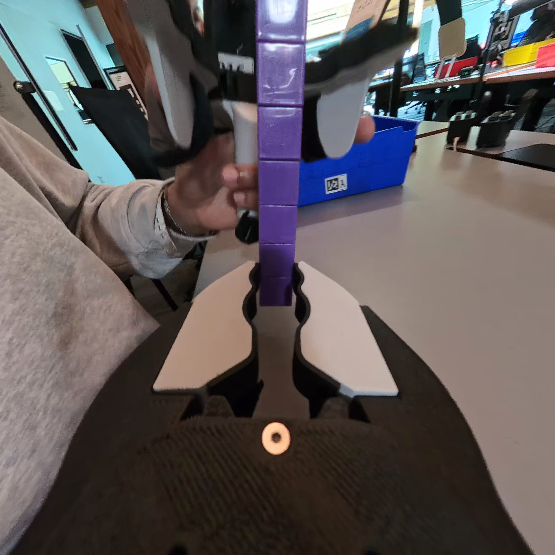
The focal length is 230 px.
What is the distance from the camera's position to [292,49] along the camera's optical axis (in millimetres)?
93

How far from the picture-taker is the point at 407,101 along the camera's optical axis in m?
2.57

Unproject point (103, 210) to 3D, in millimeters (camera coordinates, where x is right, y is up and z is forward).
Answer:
(-215, 83, 287)

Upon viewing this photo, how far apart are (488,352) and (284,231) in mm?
184

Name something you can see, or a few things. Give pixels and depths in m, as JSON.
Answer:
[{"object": "grey bench", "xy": [436, 270], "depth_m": 0.255}, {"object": "blue plastic bin", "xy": [372, 162], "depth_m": 0.418}]

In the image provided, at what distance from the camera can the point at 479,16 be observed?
413.1 centimetres

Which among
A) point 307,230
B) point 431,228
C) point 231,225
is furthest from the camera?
point 307,230

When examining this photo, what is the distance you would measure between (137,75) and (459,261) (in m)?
1.96

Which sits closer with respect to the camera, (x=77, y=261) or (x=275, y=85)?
(x=275, y=85)

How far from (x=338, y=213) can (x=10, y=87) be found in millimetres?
4445

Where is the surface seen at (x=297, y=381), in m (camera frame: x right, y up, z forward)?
(0.007, -0.035, 0.078)

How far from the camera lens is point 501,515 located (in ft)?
0.14

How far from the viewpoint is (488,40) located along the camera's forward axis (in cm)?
148.1

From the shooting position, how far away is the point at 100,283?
244mm

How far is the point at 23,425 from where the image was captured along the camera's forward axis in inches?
5.91

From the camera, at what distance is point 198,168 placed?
0.20 metres

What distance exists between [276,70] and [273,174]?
0.04 m
